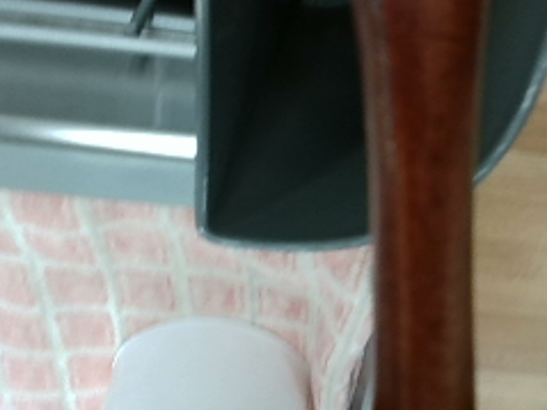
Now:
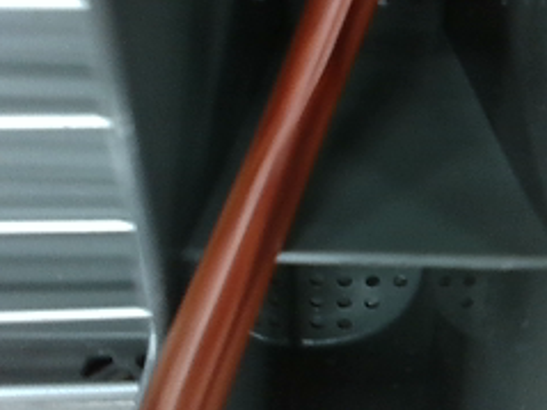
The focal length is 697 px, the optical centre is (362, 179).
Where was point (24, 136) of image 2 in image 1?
out of view
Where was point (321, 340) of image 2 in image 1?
out of view
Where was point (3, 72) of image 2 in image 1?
out of view
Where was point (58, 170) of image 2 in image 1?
out of view
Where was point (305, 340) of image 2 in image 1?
out of view
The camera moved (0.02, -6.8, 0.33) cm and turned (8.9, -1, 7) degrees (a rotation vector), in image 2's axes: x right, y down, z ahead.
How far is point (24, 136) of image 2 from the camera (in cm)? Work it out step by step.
Same point in image 1: out of view, so can't triangulate
Estimated depth: about 19.6 cm
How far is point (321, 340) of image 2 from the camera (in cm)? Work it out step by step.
Same point in image 1: out of view, so can't triangulate
Estimated depth: about 21.3 cm
